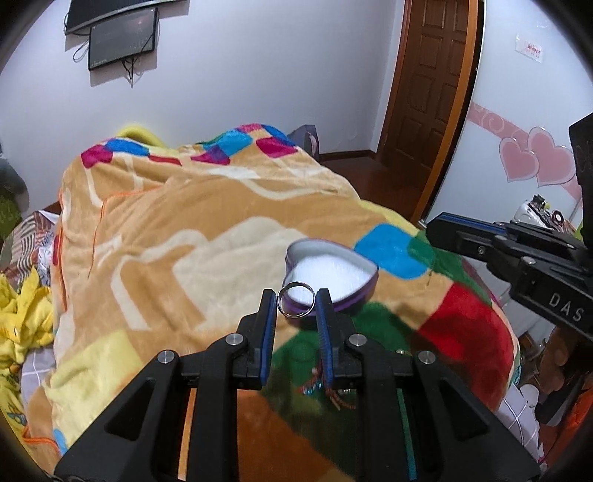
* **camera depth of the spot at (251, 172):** 61.0 cm
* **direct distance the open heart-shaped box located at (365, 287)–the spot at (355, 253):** 4.9 cm
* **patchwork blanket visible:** 1
